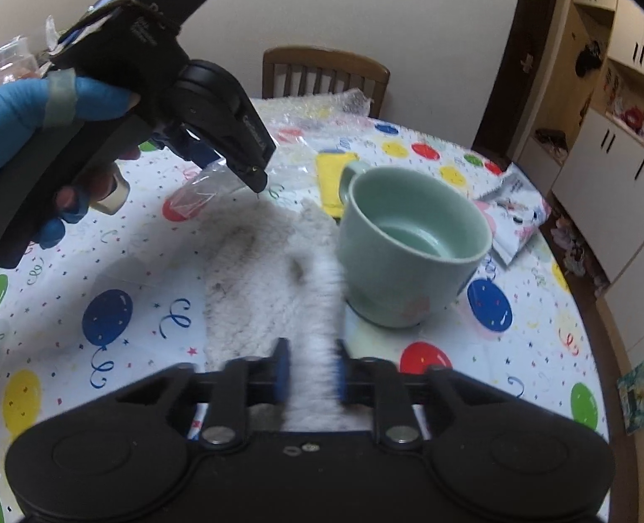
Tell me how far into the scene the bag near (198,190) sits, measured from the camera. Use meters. That's 0.260 metres.
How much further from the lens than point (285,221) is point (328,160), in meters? Roughly 0.051 metres farther from the camera.
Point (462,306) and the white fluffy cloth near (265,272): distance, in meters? Best guess: 0.143 metres.
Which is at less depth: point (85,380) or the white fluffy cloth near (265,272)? Point (85,380).
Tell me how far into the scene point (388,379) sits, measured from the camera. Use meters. About 0.089 metres.
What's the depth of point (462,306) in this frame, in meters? That's 0.211 metres.
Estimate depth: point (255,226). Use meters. 0.231 metres, roughly.
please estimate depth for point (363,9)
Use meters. That's 0.779 metres.
